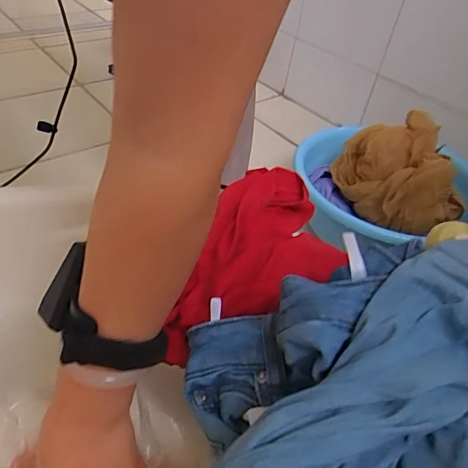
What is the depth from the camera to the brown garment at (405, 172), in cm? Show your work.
Edge pixels: (376, 124), (417, 235)
Actual size across the view ≈ 18.9 cm
Size in the image = √((417 - 376)² + (235 - 124)²) = 118 px
Focal length ≈ 420 px
Distance from the camera = focal length × actual size / size in the image = 420 × 18.9 / 118 = 67.3 cm
